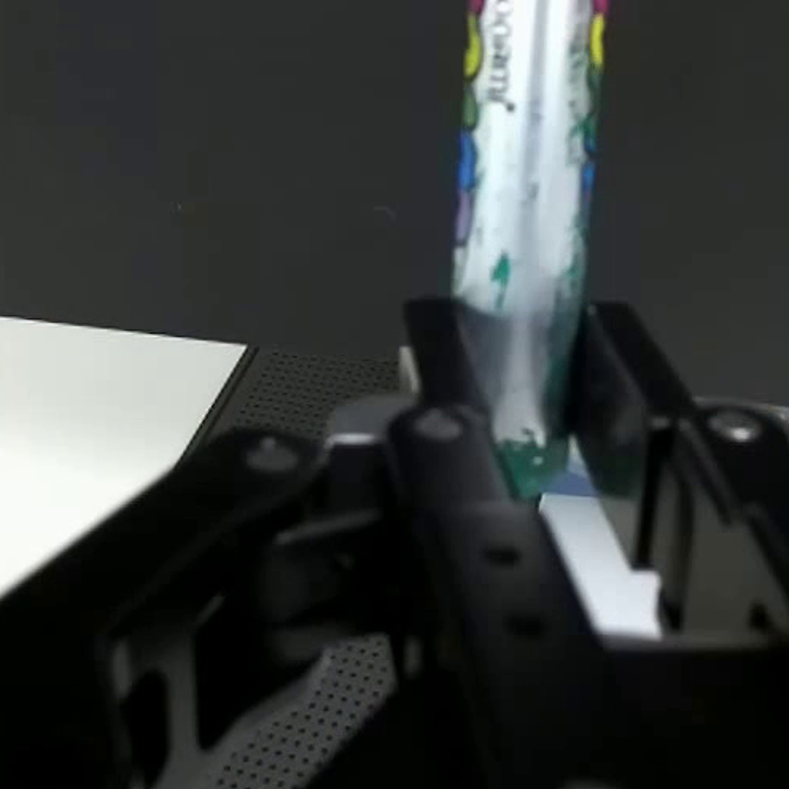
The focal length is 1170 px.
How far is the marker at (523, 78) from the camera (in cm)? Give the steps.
Actual span ~ 1.8 cm
Opposite edges: (464, 75), (599, 83)
Span in the image = sqrt((599 - 464)**2 + (83 - 75)**2) = 135 px
Distance from the camera = focal length * actual span / span in the image = 1170 * 1.8 / 135 = 15.6 cm
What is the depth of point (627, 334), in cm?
15.4
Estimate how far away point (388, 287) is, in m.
0.482
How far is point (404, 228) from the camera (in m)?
0.461
